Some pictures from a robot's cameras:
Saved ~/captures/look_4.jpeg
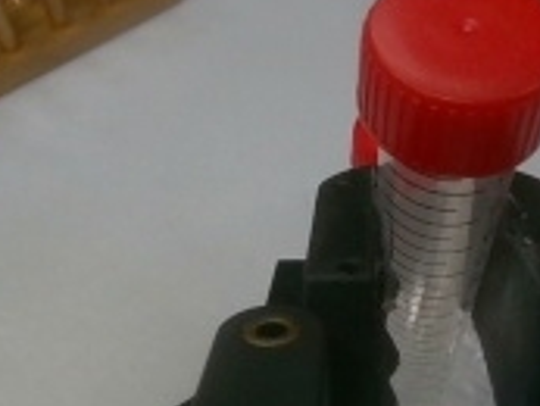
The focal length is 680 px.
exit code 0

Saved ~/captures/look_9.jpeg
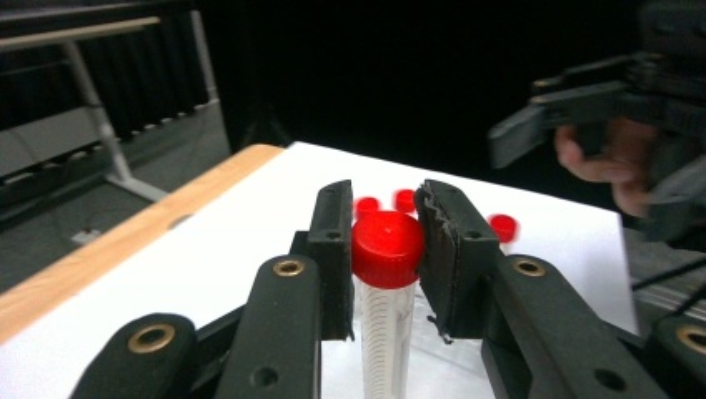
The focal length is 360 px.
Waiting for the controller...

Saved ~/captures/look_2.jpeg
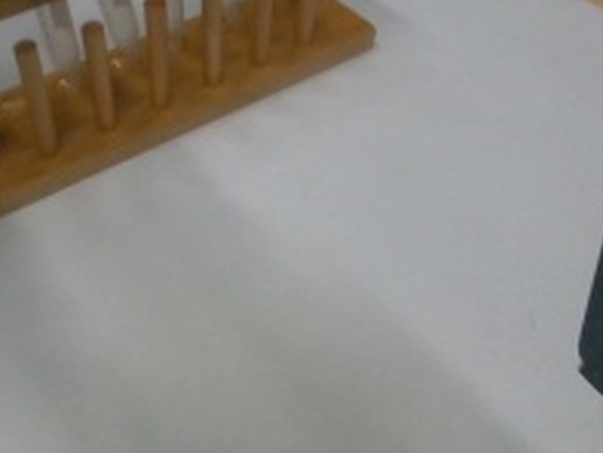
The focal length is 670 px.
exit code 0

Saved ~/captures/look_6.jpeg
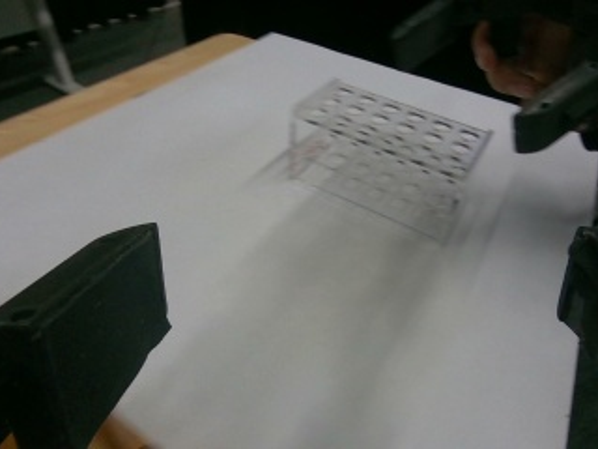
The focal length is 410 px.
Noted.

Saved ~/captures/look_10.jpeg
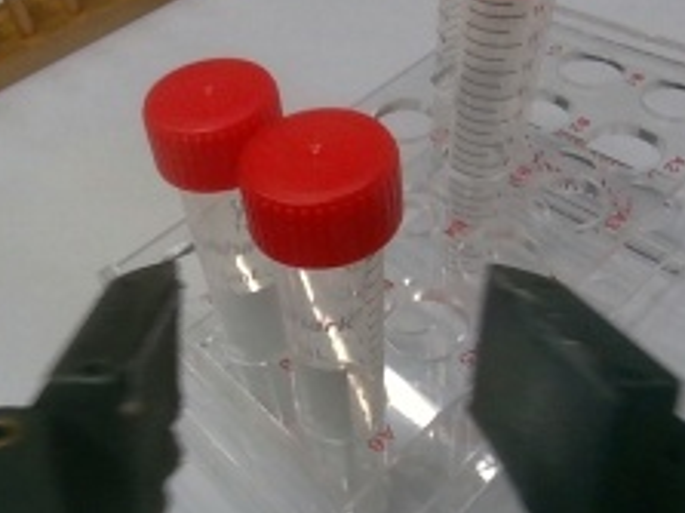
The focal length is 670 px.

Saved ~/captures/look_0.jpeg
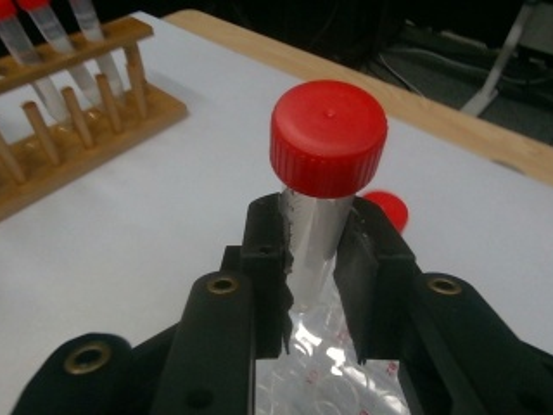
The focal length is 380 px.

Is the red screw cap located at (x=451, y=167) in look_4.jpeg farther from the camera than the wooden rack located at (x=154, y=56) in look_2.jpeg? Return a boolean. False
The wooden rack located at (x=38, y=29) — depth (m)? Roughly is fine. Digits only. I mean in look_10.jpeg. 0.36
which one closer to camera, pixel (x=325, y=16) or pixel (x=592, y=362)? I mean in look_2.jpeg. pixel (x=592, y=362)
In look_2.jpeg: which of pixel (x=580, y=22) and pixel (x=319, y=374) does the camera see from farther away pixel (x=580, y=22)
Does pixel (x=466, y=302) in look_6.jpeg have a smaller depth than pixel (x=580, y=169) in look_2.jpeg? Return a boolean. True
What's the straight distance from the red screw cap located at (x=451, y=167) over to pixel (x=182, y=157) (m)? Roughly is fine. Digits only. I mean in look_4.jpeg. 0.27
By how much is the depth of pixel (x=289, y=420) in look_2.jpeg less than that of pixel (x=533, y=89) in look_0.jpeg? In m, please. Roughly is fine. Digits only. 1.43
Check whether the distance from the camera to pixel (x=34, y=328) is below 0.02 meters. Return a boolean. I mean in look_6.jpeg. False
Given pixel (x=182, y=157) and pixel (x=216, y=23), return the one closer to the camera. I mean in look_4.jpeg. pixel (x=182, y=157)
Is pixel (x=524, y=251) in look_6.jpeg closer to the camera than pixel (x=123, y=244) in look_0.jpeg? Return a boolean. False
